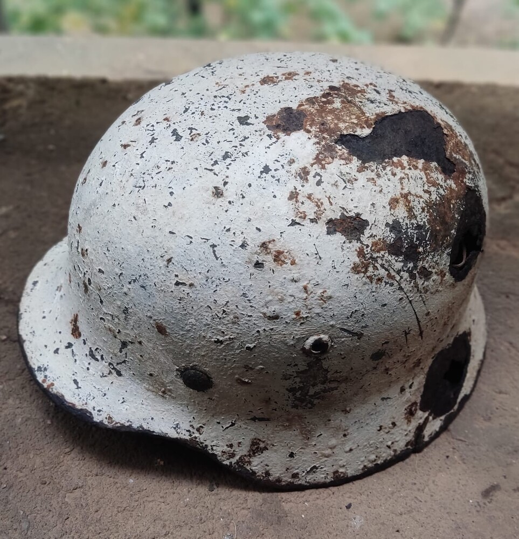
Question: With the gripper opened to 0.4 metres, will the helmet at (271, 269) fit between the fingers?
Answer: Yes

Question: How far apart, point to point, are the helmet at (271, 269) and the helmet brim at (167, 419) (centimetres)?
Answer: ~11.7 centimetres

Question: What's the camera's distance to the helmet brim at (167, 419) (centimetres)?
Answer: Roughly 51.4 centimetres.

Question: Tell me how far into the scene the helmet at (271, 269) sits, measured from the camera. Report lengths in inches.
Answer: It's 18.0 inches away.

